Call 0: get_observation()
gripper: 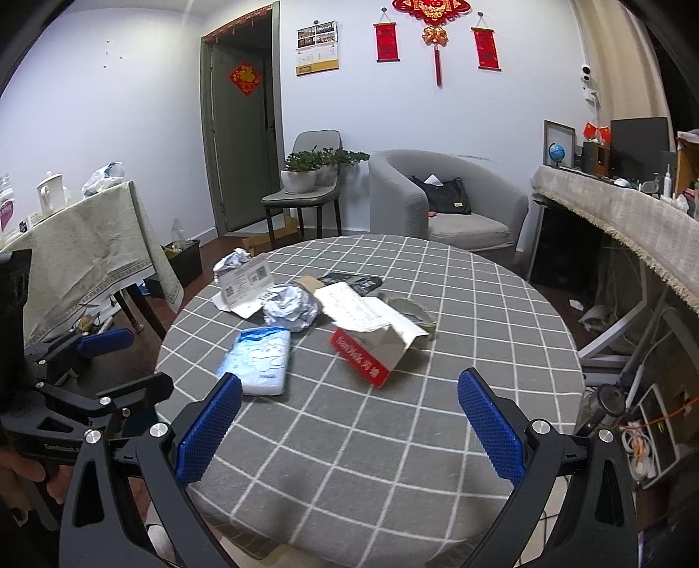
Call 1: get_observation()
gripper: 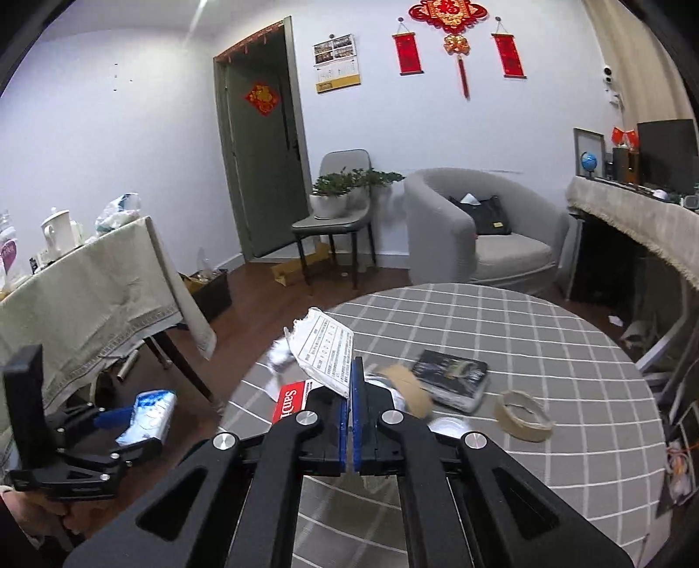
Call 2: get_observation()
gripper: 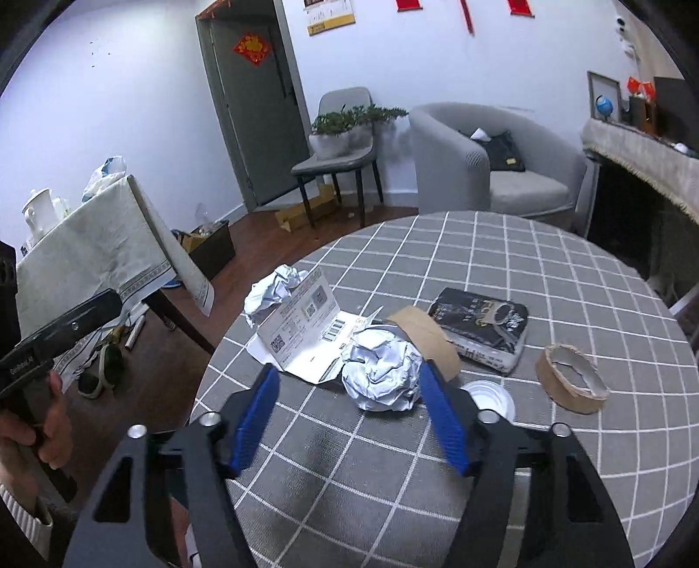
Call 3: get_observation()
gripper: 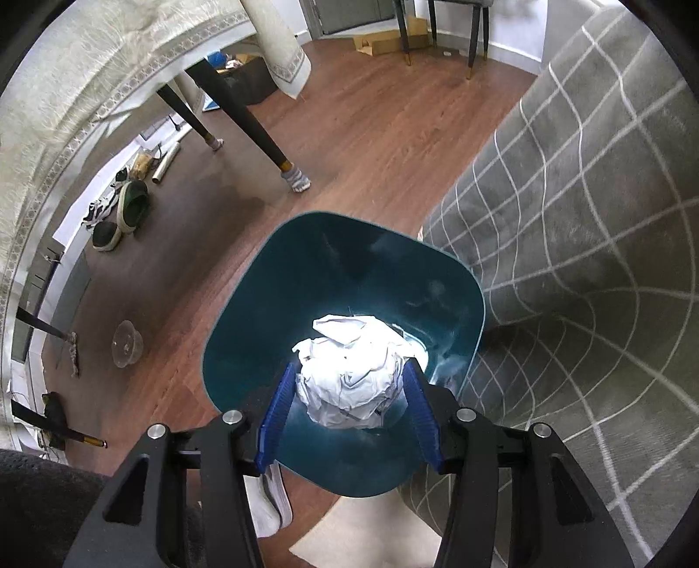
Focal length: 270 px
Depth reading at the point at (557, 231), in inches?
The depth is 4.0 inches.

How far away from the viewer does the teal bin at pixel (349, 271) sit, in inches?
Roughly 14.6 inches from the viewpoint.

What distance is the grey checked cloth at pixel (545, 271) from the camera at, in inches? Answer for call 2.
8.7 inches, roughly.

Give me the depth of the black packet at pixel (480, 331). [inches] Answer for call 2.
Estimated at 6.4 inches.

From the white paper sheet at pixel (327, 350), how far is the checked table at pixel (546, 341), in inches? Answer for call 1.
About 11.9 inches, straight-line.

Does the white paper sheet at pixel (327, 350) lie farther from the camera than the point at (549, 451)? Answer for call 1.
No.

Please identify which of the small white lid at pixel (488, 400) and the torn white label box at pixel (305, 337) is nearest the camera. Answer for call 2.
I'd say the small white lid.

